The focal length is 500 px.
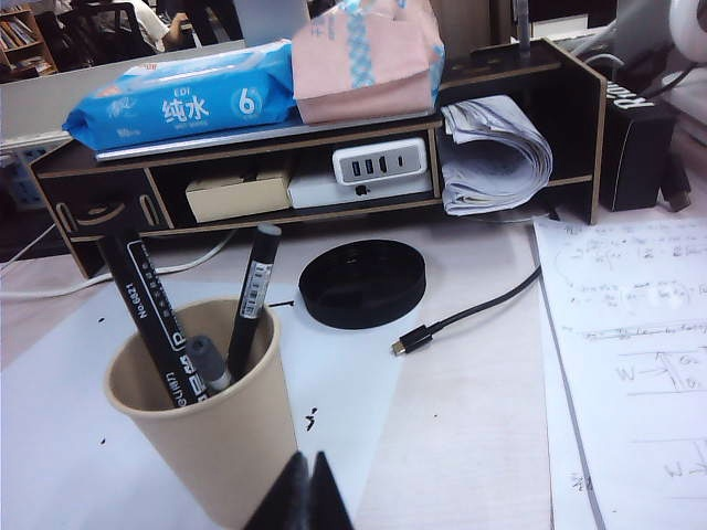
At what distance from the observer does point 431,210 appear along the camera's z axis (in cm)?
50.1

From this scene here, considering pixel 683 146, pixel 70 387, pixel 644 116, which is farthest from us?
pixel 683 146

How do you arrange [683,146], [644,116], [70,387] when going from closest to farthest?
[70,387]
[644,116]
[683,146]

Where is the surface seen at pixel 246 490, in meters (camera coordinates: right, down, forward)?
(-0.051, 0.103, 0.229)

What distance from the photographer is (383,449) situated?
26.8cm

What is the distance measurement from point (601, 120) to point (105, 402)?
409 mm

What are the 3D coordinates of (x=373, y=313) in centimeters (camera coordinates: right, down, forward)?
(1.0, 3.5, 35.3)

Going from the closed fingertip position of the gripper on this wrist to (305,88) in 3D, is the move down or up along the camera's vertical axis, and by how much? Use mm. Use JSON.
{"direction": "up", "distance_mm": 168}

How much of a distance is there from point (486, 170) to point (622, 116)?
0.391ft

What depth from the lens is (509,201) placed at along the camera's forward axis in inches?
15.04

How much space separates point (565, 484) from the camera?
0.771 ft

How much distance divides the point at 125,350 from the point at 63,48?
10.025 ft

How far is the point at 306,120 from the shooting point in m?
0.39

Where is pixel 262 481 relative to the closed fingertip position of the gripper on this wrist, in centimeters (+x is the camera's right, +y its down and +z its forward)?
(-3.6, 6.3, 13.5)

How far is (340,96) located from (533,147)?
0.14 metres

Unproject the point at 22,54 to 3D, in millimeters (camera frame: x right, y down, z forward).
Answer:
(-1779, -1102, 2645)

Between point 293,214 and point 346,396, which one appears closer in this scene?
point 346,396

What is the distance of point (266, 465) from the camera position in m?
0.23

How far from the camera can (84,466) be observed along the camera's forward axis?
0.29 m

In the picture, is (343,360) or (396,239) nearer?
(343,360)

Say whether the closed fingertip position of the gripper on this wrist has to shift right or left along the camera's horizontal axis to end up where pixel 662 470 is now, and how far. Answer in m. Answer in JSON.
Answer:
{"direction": "right", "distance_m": 0.147}

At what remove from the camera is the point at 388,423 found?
0.28m

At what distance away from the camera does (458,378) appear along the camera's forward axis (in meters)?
0.30

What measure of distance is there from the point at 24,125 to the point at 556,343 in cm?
70.0

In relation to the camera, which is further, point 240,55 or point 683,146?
point 683,146

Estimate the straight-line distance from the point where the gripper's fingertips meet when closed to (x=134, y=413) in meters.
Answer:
0.12

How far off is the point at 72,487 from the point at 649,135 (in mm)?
465
